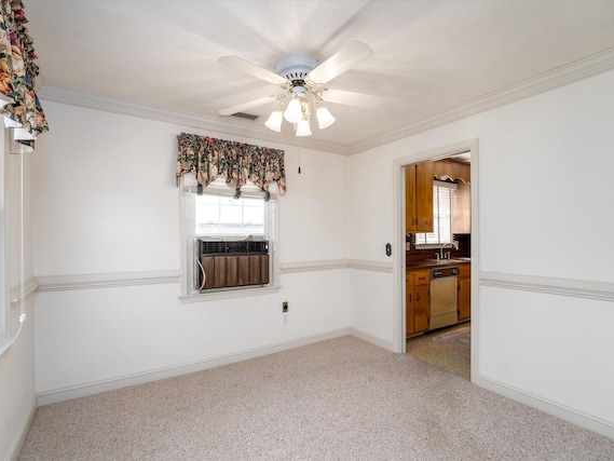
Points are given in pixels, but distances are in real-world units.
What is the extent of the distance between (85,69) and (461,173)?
16.8ft

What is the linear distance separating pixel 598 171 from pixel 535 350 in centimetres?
138

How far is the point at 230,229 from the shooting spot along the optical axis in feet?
11.1

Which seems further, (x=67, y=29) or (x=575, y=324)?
(x=575, y=324)

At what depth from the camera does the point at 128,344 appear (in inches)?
111

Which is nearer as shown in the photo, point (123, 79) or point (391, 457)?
point (391, 457)

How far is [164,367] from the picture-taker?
297 cm

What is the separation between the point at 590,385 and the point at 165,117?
4.00 metres

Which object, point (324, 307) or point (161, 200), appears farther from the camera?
point (324, 307)

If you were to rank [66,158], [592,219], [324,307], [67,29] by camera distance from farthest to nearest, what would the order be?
1. [324,307]
2. [66,158]
3. [592,219]
4. [67,29]

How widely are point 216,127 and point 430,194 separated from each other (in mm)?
3065

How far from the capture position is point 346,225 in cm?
427

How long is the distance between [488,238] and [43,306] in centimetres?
371

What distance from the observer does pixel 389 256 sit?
3.71m

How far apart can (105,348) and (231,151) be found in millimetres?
2130

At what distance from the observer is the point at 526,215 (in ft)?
8.25

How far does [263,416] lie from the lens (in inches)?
92.4

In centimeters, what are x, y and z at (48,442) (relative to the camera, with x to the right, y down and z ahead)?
(-168, 137, 205)

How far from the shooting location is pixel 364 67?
2.23 m

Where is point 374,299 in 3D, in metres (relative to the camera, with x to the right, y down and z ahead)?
(0.83, 0.85, 3.89)

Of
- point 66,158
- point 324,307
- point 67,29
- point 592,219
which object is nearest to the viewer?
point 67,29

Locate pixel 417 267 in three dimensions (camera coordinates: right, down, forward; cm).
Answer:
(145, 48, 418)

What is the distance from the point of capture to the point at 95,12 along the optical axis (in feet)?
5.53
